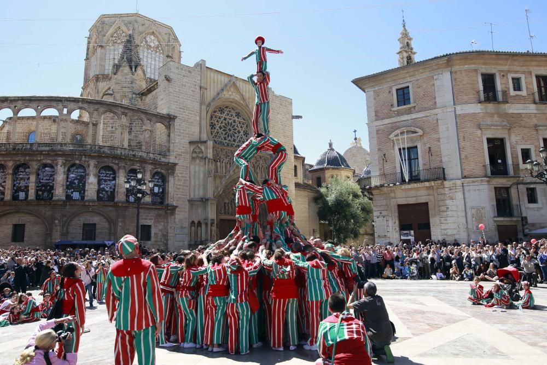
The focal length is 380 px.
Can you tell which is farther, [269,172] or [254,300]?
[269,172]

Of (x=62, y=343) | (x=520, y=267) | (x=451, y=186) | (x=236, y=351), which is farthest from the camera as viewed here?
(x=451, y=186)

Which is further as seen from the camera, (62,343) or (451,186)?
(451,186)

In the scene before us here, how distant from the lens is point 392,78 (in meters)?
25.3

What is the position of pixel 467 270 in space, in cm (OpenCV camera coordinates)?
(858, 386, 1677)

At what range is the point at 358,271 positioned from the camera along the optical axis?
8.12m

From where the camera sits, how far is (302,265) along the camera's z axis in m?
6.49

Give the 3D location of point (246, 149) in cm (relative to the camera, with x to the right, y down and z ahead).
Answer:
(-71, -87, 989)

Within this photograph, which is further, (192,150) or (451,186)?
(192,150)

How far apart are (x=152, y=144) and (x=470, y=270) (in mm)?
21267

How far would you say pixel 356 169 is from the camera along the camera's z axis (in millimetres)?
56875

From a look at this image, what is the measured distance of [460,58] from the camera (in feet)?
75.9

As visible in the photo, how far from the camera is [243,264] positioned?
22.0 ft

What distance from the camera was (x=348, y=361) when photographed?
3459 millimetres

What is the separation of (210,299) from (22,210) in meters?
20.7

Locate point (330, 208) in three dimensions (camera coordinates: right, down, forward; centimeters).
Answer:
(568, 255, 3772)

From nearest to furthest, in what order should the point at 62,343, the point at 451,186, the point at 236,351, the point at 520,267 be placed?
the point at 62,343
the point at 236,351
the point at 520,267
the point at 451,186

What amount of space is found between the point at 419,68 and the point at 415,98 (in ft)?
6.09

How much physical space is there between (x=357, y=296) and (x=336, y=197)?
3025 cm

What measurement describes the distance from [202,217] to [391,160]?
13.7 m

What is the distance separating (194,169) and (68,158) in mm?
8340

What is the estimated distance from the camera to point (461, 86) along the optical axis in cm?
2312

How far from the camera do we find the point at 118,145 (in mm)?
25047
